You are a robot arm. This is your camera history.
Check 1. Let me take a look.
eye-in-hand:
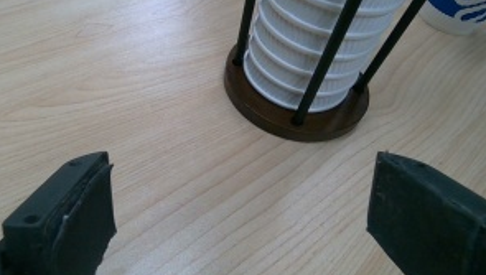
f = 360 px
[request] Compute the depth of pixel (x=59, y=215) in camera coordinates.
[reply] approximately 6.5 cm
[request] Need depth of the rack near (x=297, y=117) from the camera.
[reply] approximately 23.5 cm
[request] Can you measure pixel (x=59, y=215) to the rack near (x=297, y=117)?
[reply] approximately 18.5 cm
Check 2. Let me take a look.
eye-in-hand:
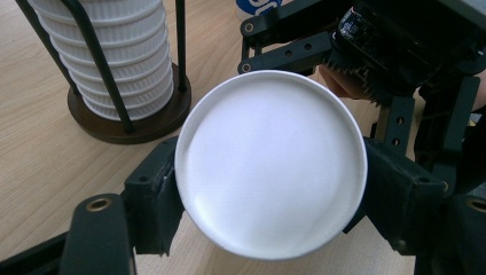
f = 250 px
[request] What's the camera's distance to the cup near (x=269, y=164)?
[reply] approximately 7.5 cm
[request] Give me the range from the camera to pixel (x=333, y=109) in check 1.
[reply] approximately 25.8 cm
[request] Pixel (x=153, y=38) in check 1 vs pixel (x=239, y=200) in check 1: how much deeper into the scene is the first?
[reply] approximately 7.2 cm
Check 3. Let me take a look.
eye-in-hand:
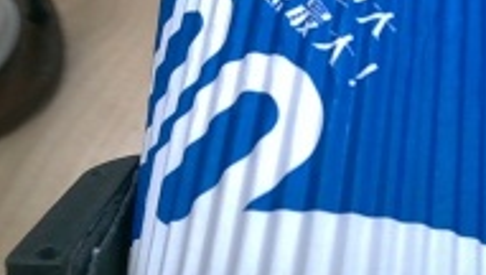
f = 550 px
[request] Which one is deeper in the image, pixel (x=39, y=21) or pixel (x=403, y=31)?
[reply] pixel (x=39, y=21)
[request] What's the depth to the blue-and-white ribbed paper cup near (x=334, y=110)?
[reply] approximately 6.6 cm
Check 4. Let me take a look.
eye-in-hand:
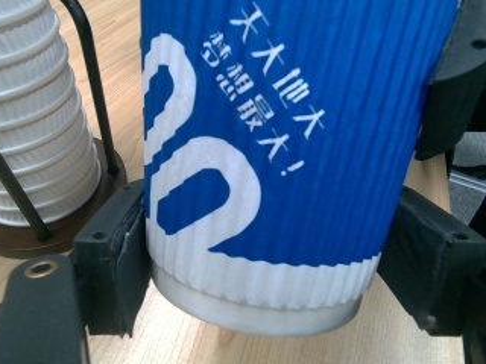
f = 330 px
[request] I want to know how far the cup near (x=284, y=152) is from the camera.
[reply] approximately 5.6 cm
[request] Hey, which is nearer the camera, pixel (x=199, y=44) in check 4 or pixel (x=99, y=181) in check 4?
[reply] pixel (x=199, y=44) in check 4
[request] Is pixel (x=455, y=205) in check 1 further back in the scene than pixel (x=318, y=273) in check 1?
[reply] no
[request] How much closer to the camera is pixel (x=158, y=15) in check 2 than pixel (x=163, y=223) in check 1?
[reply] 2.5 cm
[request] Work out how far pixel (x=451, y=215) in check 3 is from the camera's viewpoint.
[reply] approximately 6.3 cm
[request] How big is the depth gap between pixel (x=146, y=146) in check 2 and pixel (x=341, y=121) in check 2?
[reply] approximately 14.1 cm
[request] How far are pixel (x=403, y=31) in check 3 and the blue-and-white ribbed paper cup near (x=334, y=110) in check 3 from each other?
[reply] approximately 1.4 cm
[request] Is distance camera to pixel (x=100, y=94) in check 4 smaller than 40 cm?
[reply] yes
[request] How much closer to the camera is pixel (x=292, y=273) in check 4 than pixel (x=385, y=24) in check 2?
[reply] 3.5 cm
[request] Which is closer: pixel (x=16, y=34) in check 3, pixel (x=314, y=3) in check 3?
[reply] pixel (x=314, y=3) in check 3
